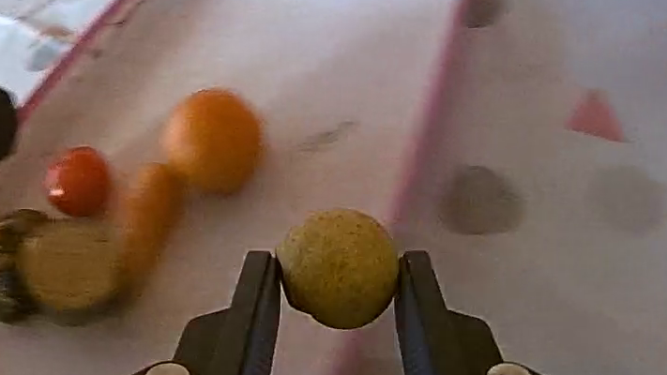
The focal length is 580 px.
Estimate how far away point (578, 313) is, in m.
0.169
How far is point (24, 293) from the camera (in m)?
0.192
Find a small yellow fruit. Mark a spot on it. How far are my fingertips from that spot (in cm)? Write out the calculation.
Where the fingertips would meet: at (339, 271), depth ≈ 12.9 cm
Small yellow fruit: at (340, 264), depth ≈ 11.0 cm
Forward = object depth - fingertip depth = 11.0 - 12.9 = -1.9 cm
Right of the fingertips ≈ 0.0 cm
Down from the fingertips ≈ -0.7 cm
Total distance = sqrt(forward^2 + right^2 + down^2) = sqrt((-1.9)^2 + 0.0^2 + (-0.7)^2) = 2.0 cm
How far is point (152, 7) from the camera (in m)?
0.328
